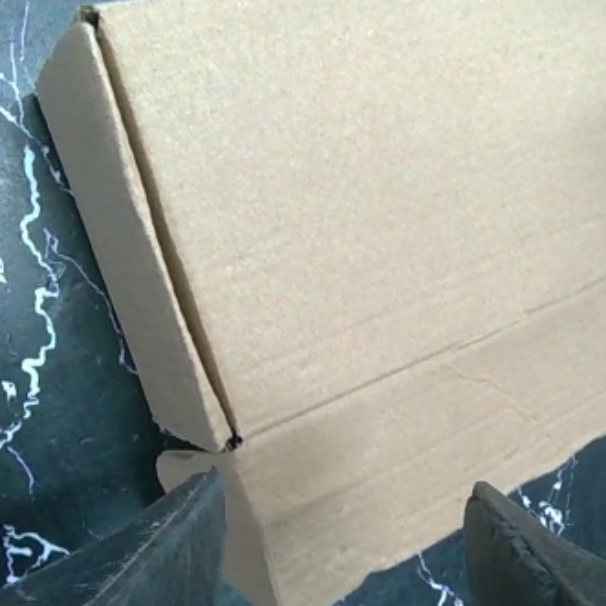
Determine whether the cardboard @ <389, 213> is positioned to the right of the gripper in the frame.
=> Yes.
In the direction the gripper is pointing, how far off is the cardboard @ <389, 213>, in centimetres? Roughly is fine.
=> 7
